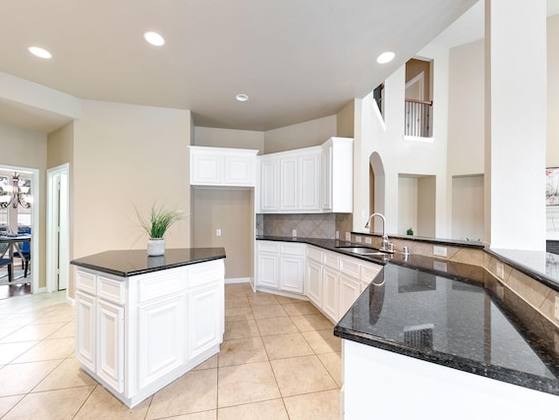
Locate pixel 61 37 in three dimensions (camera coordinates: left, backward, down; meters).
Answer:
(2.00, -2.21, -1.58)

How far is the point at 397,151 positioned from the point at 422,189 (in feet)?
4.97

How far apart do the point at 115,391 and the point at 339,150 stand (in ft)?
11.4

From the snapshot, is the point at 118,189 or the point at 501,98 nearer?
the point at 501,98

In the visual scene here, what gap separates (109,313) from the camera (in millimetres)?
1708

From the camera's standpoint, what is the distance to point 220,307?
7.75 ft

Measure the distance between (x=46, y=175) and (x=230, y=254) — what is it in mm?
3321

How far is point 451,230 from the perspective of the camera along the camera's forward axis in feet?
21.2

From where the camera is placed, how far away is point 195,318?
2.08 meters

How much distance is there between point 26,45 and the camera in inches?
90.8

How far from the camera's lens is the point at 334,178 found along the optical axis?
3544 mm

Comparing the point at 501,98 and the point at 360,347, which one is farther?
the point at 501,98

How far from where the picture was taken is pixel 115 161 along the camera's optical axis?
138 inches

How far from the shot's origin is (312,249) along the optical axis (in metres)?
3.51

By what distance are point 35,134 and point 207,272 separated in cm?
420

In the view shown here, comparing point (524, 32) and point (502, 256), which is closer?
point (502, 256)

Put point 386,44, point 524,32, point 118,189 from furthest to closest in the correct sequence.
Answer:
1. point 118,189
2. point 386,44
3. point 524,32

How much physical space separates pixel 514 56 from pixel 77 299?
3770mm

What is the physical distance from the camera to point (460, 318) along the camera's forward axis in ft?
3.22

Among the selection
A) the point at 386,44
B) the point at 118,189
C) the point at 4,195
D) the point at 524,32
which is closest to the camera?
the point at 524,32

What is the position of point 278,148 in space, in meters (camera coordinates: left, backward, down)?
(0.02, -4.63, -1.16)

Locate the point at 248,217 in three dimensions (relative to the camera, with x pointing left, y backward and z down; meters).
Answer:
(0.60, -4.68, 0.15)

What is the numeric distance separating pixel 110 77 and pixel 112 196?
5.13ft
